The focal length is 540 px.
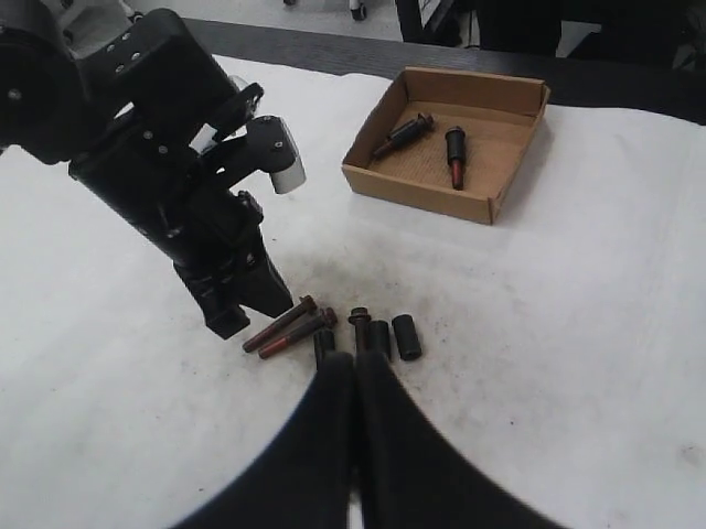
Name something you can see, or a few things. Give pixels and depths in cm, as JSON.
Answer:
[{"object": "cardboard box", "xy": [419, 190], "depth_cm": 49.7}]

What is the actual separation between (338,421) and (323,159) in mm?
529

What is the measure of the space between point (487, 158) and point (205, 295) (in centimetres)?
30.7

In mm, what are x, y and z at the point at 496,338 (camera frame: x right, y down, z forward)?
(114, 80, 432)

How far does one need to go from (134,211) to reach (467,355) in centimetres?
26.9

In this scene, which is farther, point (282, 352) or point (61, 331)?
point (61, 331)

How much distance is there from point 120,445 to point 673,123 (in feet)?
1.877

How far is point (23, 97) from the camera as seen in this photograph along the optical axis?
280mm

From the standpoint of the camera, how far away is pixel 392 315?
0.467m

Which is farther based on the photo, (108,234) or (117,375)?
(108,234)

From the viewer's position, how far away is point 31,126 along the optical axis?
11.37 inches

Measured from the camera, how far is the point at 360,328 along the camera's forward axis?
455 millimetres

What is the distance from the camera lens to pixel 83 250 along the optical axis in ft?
2.009

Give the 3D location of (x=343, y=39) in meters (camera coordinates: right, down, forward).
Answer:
(-0.013, -0.267, 0.724)

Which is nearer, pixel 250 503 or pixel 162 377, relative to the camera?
pixel 250 503

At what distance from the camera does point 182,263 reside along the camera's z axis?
14.86 inches

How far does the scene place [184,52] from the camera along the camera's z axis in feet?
1.002

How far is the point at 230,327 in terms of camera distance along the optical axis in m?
0.412
